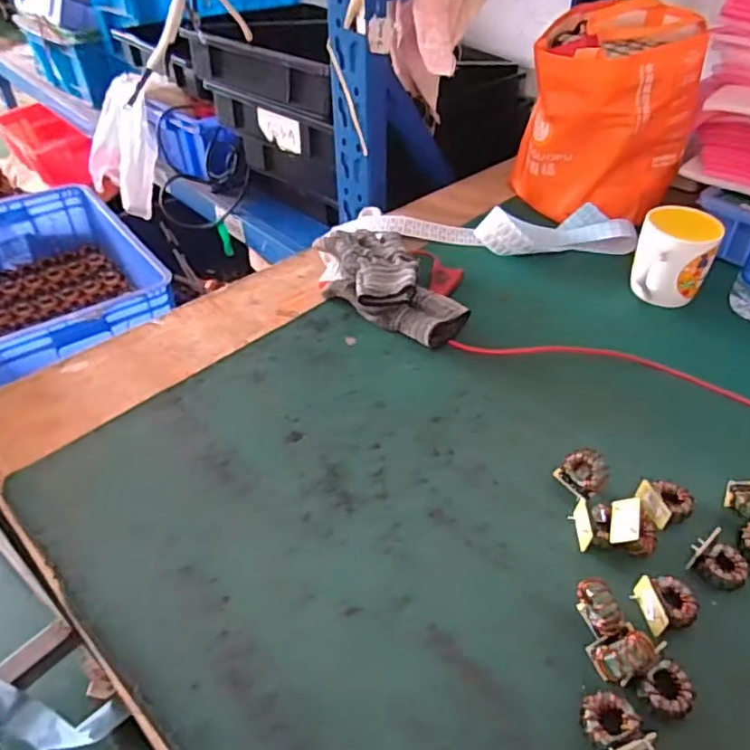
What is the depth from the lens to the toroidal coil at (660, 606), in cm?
42.6
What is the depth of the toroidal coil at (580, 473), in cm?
49.8
